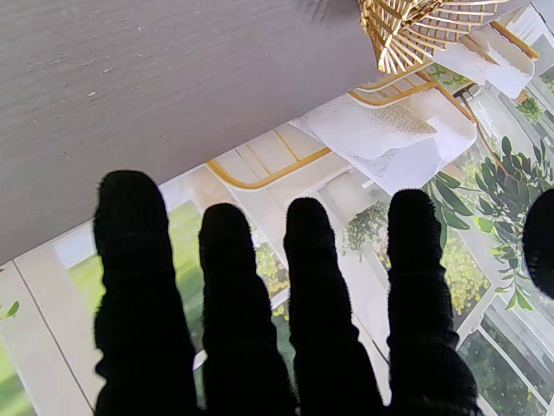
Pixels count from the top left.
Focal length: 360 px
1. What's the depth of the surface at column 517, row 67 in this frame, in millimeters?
908 millimeters.
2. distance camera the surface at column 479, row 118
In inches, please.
Depth: 31.3 inches.
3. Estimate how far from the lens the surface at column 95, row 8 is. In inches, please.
Around 7.9 inches.
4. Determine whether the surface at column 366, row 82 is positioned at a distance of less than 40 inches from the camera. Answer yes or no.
Yes
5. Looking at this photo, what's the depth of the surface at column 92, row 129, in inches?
11.7 inches, roughly.
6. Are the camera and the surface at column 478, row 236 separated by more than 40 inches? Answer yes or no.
No
